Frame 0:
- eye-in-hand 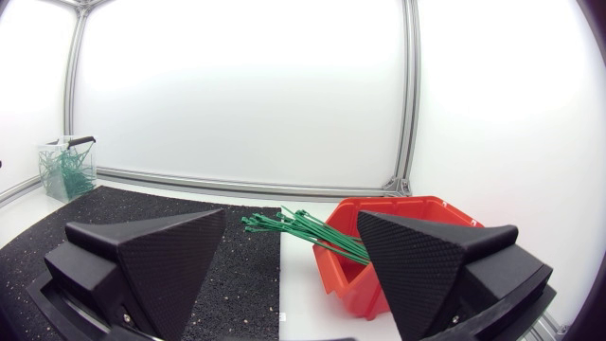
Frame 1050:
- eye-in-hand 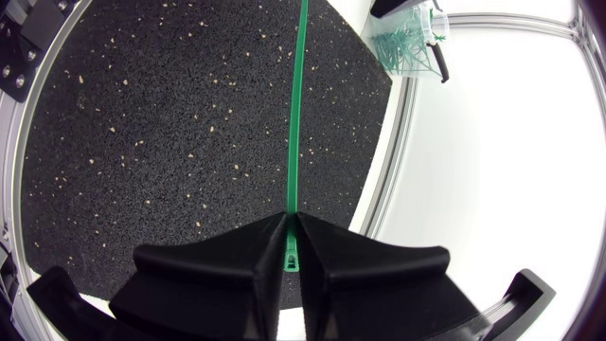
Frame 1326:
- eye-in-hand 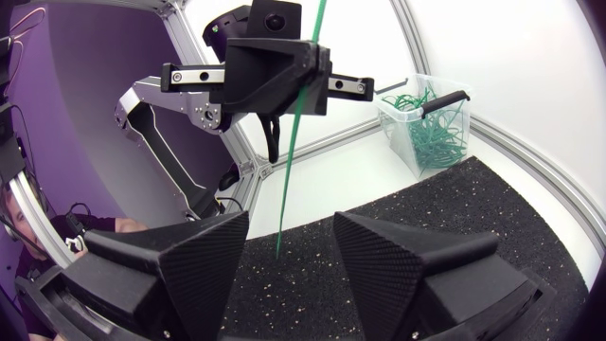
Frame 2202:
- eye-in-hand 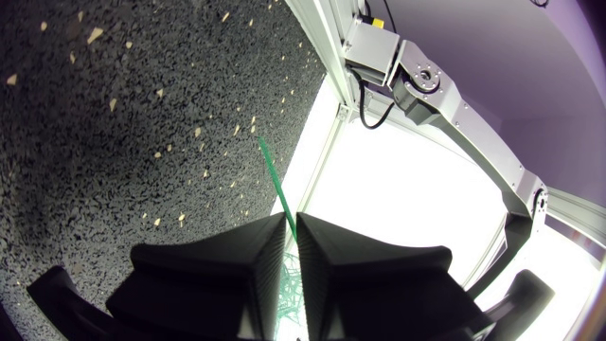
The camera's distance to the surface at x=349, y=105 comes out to 56.3 centimeters.
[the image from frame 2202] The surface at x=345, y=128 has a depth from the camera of 65.9 centimeters.
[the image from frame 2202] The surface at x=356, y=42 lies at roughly 22.0 centimeters from the camera.
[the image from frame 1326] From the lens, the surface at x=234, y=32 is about 18.3 centimeters away.
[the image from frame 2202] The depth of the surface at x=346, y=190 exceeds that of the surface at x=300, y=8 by 54.8 centimeters.
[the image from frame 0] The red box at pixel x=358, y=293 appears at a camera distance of 19.6 centimeters.
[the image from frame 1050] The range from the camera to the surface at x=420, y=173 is 50.0 centimeters.
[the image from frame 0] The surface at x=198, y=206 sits 47.9 centimeters from the camera.
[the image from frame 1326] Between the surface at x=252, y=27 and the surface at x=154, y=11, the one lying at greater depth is the surface at x=154, y=11.
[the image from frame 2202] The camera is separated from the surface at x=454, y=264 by 56.9 centimeters.
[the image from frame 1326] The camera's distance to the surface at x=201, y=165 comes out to 199.0 centimeters.
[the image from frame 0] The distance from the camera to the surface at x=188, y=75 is 56.2 centimeters.
